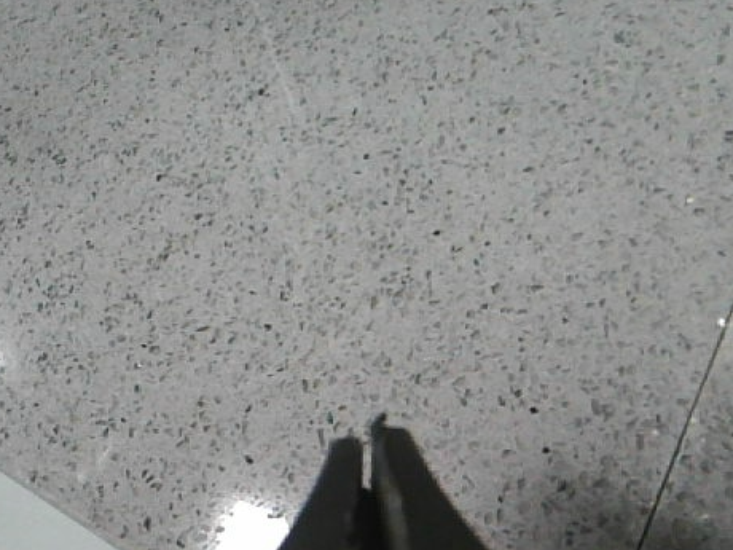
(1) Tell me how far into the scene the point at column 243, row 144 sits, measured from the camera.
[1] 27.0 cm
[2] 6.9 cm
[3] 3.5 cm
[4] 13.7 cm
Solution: 1
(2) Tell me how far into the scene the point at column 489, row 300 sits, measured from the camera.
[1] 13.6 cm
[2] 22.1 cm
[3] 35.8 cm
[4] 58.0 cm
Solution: 2
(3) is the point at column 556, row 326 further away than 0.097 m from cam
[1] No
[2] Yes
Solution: 2
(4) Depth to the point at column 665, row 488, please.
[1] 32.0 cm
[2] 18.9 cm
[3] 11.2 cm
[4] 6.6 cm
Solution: 2
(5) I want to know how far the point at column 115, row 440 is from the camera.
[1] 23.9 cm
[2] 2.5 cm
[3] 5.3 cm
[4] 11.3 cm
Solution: 1
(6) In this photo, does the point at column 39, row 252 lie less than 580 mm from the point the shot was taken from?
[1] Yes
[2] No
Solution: 1
